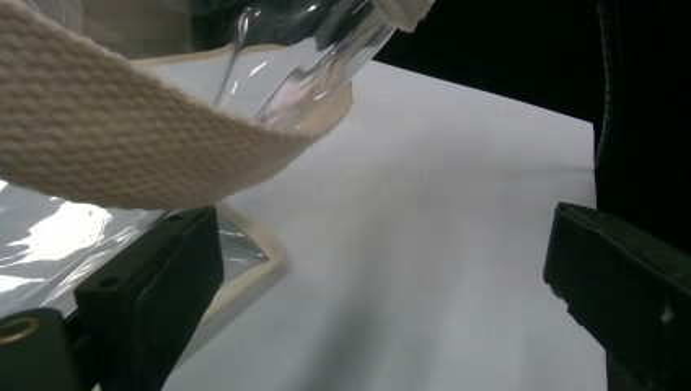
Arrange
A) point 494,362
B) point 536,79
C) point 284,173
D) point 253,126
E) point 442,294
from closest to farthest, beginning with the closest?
point 253,126 < point 494,362 < point 442,294 < point 284,173 < point 536,79

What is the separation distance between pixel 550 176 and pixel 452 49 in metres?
0.429

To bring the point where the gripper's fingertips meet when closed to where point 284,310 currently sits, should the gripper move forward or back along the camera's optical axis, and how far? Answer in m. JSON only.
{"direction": "forward", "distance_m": 0.057}

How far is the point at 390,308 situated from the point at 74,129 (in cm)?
16.1

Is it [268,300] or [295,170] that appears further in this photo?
[295,170]

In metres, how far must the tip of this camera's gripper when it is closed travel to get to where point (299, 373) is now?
0.079

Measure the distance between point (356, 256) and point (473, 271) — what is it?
0.073 meters

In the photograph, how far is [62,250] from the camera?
176 millimetres

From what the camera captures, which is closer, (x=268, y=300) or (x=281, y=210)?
(x=268, y=300)

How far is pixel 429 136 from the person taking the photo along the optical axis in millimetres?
377

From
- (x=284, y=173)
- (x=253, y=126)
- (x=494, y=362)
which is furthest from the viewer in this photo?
(x=284, y=173)

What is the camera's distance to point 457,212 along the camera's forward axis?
26.6cm

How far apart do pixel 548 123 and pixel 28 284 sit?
56.2 cm

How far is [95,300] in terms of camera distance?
0.054 metres

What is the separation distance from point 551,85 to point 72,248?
698mm

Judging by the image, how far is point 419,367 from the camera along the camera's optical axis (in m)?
0.157

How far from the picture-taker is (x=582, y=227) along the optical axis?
78 millimetres

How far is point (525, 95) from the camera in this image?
0.642 meters

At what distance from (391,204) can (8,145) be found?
228mm

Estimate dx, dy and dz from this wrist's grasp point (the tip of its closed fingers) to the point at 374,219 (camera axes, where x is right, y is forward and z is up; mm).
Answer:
(10, 129, -8)

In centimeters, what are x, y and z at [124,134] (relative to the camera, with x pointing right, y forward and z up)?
(-3.3, 5.2, 0.9)

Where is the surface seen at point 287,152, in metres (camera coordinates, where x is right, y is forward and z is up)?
(-0.014, 0.083, 0.010)

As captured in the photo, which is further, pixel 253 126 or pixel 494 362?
pixel 494 362

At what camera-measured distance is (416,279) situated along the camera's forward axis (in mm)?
202

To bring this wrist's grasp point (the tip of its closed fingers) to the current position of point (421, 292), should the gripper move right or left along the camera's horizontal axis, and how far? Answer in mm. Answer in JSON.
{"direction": "right", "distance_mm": 32}

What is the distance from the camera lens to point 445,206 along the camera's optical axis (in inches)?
10.65

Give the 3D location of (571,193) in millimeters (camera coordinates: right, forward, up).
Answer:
(209, 326, 3)
